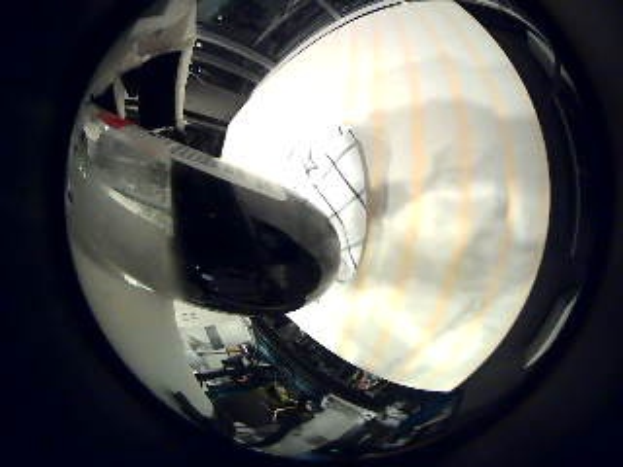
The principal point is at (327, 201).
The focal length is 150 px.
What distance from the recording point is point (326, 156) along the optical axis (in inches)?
8.92

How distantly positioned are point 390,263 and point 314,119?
345mm

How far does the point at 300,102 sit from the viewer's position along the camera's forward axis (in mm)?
393

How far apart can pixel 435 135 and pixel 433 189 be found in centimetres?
8.0

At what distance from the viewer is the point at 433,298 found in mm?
147

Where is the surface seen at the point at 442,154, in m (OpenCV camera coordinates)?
(0.151, -0.051, 0.169)

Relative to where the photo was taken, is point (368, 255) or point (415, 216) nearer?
point (415, 216)

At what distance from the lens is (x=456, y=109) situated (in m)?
0.156

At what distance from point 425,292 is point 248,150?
0.753 meters

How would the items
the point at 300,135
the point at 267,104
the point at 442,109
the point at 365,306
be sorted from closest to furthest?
the point at 442,109 → the point at 365,306 → the point at 300,135 → the point at 267,104

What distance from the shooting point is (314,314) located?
0.881ft

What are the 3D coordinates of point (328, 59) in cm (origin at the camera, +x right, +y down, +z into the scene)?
(-1.5, -41.2, 35.9)

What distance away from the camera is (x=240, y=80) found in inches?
92.19

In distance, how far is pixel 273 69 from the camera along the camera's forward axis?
1.573 metres

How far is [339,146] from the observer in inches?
8.21

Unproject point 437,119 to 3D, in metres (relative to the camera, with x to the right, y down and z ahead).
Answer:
(0.155, -0.107, 0.176)

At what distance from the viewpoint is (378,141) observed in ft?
0.762

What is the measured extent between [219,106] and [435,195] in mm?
3047

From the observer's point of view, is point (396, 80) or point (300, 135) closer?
point (396, 80)

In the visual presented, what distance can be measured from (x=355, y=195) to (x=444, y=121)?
173mm

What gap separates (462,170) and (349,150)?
15.7 cm

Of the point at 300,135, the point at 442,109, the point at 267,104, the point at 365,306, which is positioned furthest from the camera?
the point at 267,104

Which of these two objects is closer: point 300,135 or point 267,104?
point 300,135
